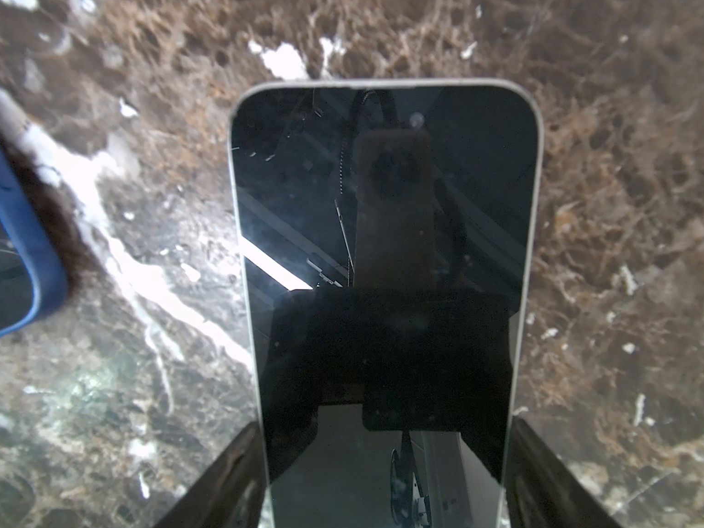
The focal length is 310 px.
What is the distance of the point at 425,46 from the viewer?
72 millimetres

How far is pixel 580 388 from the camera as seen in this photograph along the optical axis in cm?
8.6

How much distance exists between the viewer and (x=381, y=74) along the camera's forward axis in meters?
0.074

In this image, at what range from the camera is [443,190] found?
0.078 meters

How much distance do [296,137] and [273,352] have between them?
0.057 meters

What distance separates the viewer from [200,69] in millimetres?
79

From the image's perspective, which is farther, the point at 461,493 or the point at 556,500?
the point at 461,493

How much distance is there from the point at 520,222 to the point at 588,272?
0.024 m

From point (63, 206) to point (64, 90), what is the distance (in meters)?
0.027

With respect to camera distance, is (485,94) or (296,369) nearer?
(485,94)

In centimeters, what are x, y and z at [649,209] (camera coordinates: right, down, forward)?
(8.0, -1.4, 7.3)

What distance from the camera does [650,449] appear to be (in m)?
0.088

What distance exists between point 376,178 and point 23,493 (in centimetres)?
15.1

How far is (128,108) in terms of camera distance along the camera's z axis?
8.3 cm

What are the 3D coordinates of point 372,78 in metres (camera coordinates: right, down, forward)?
(0.005, -0.043, 0.075)

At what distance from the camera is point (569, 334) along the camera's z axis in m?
0.083

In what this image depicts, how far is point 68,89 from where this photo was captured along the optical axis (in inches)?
3.31

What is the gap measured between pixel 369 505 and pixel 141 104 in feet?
0.415

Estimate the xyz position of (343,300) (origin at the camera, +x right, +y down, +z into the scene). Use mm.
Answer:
(-2, 10, 87)

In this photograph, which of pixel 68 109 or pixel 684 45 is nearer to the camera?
pixel 684 45

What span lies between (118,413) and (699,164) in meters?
0.179
